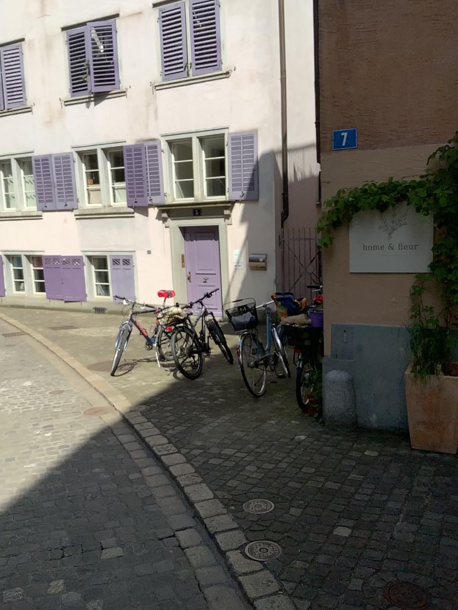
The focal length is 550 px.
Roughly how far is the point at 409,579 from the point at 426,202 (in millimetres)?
2631

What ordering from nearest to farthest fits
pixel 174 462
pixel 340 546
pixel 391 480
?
pixel 340 546
pixel 391 480
pixel 174 462

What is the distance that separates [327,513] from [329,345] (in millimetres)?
1914

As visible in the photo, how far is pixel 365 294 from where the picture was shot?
4605 mm

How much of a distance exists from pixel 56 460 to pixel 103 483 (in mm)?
638

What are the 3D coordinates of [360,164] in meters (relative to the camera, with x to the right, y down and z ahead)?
(1.07, -1.15, 4.42)

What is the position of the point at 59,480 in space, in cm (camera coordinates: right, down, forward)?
(-119, 123, 386)

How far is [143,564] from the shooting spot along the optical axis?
109 inches

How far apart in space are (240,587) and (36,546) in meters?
1.19

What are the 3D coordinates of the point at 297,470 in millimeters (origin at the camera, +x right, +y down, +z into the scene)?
(471, 1148, 3796)

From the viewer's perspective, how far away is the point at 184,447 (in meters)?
4.36

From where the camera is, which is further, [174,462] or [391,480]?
[174,462]

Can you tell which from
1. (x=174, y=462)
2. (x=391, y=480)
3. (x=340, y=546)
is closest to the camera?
(x=340, y=546)

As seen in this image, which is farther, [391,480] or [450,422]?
[450,422]

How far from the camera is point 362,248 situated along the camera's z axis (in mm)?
4531

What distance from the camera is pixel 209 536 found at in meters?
3.00

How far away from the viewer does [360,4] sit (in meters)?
4.25

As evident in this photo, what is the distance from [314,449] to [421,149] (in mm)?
2476

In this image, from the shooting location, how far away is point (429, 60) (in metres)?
4.10

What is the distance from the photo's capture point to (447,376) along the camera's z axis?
13.6 feet

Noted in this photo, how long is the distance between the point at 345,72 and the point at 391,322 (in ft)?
6.79

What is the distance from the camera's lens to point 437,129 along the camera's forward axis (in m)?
4.15
